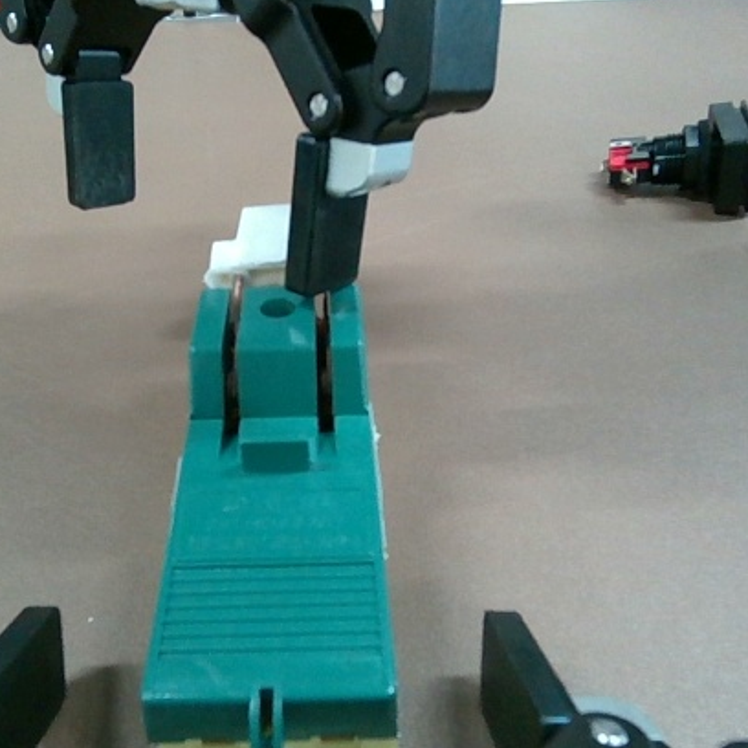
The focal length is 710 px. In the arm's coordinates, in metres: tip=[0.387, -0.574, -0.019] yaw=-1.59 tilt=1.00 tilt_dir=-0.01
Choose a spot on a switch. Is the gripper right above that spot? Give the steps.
Switch: at (275, 541)
Going straight down, the gripper lands at: (270, 650)
Error right in the image ≈ 0.004 m
Error up in the image ≈ -0.003 m
Image right, in the arm's axes = (cos(yaw), sin(yaw)) = (cos(-1.59), sin(-1.59)) = (-0.019, -1.000)
Image up, in the arm's axes = (-sin(yaw), cos(yaw)) = (1.000, -0.019)
Move = error right × image right + error up × image up = 0.004 × (-0.019, -1.000) + (-0.003) × (1.000, -0.019) = (-0.003, -0.004) m
Target = tip + move = (0.387, -0.574) + (-0.003, -0.004) = (0.384, -0.578) m
Length of the move = √((-0.003)² + (-0.004)²) = 0.005 m
Lined up (within 0.02 m)? 0.005 < 0.02, so yes
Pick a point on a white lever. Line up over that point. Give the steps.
White lever: at (257, 237)
Going straight down, the gripper lands at: (270, 650)
Error right in the image ≈ -0.003 m
Error up in the image ≈ 0.086 m
Image right, in the arm's axes = (cos(yaw), sin(yaw)) = (cos(-1.59), sin(-1.59)) = (-0.019, -1.000)
Image up, in the arm's axes = (-sin(yaw), cos(yaw)) = (1.000, -0.019)
Move = error right × image right + error up × image up = -0.003 × (-0.019, -1.000) + 0.086 × (1.000, -0.019) = (0.086, 0.001) m
Target = tip + move = (0.387, -0.574) + (0.086, 0.001) = (0.473, -0.573) m
Length of the move = √(0.086² + 0.001²) = 0.086 m
Lined up to begin with (within 0.02 m)? 0.086 ≥ 0.02, so no
